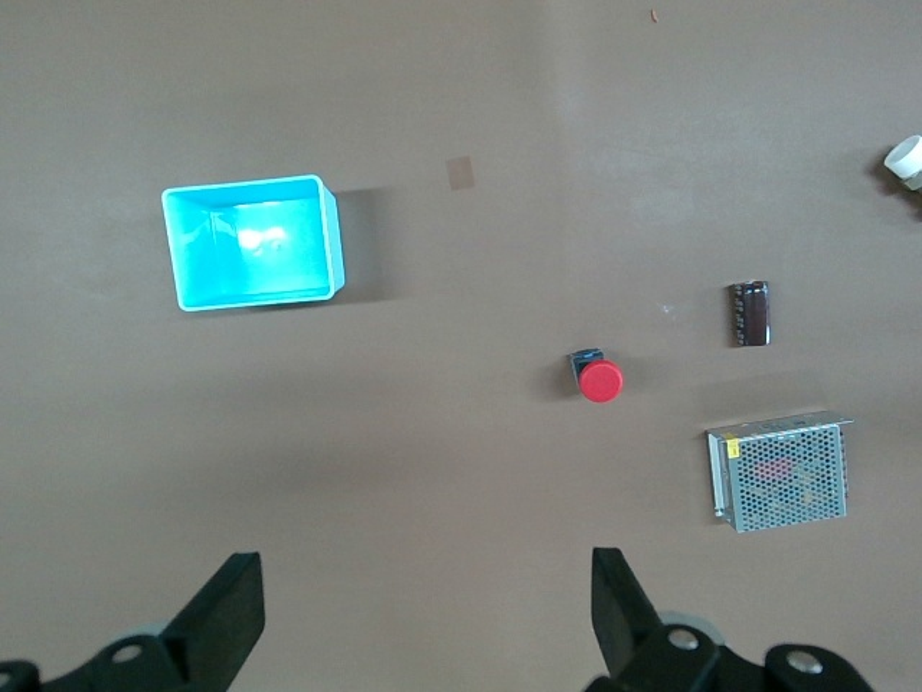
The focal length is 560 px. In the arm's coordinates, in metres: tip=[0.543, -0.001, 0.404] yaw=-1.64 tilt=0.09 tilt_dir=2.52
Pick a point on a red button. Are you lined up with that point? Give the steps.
Red button: at (600, 378)
Where the gripper would land: (474, 347)
Error right in the picture ≈ 0.114 m
Error up in the picture ≈ -0.018 m
Picture right, in the arm's axes = (cos(yaw), sin(yaw)) = (cos(-1.64), sin(-1.64)) = (-0.069, -0.998)
Picture up, in the arm's axes = (-sin(yaw), cos(yaw)) = (0.998, -0.069)
Move = error right * picture right + error up * picture up = 0.114 * (-0.069, -0.998) + (-0.018) * (0.998, -0.069) = (-0.026, -0.113) m
New position = tip + move = (0.543, -0.001) + (-0.026, -0.113) = (0.517, -0.114) m
Length of the move = sqrt((-0.026)^2 + (-0.113)^2) = 0.116 m
Lined up (within 0.02 m)? 0.116 >= 0.02, so no
